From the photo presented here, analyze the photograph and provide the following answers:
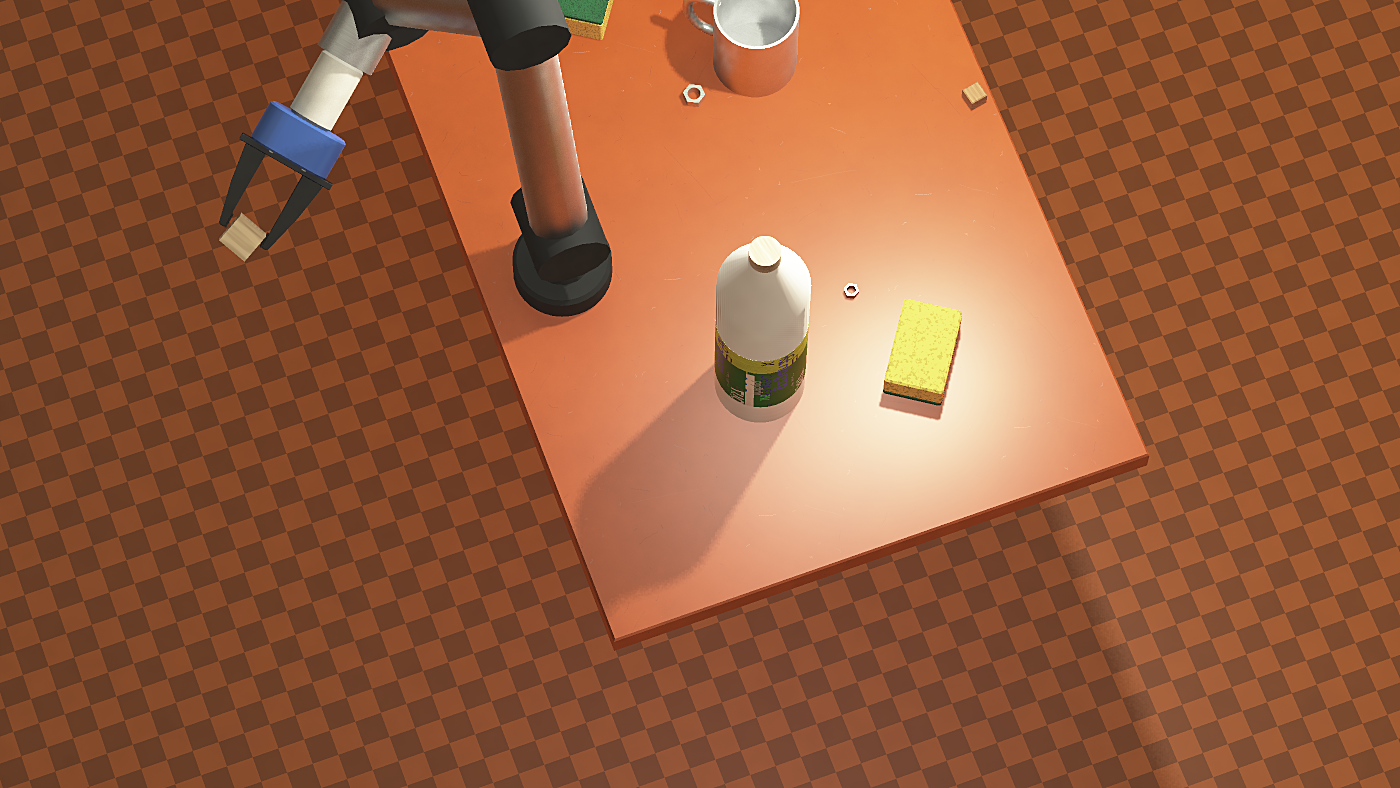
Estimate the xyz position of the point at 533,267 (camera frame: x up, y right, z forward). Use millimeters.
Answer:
(123, -162, 4704)

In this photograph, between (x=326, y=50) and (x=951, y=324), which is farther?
(x=951, y=324)

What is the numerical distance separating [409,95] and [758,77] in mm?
349

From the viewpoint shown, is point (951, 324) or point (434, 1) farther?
point (951, 324)

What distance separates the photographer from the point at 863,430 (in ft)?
15.35

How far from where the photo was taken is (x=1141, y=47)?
5.73 metres

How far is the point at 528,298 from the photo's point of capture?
4709mm

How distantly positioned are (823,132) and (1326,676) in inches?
40.78

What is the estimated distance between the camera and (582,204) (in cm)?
456.7

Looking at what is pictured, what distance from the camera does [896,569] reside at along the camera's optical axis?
5481 mm

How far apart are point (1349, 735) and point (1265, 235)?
614 mm

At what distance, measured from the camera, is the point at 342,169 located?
18.585 ft

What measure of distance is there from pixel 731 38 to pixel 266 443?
3.452 ft

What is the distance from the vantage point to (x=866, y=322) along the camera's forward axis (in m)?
4.72

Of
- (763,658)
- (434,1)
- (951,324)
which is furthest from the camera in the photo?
(763,658)

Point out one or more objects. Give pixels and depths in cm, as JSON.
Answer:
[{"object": "sponge", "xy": [922, 352], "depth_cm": 467.4}, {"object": "cube", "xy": [974, 96], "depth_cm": 479.5}]

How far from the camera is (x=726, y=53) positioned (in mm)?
4748

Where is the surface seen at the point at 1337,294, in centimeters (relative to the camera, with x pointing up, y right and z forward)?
(11.5, 73.8, 561.1)
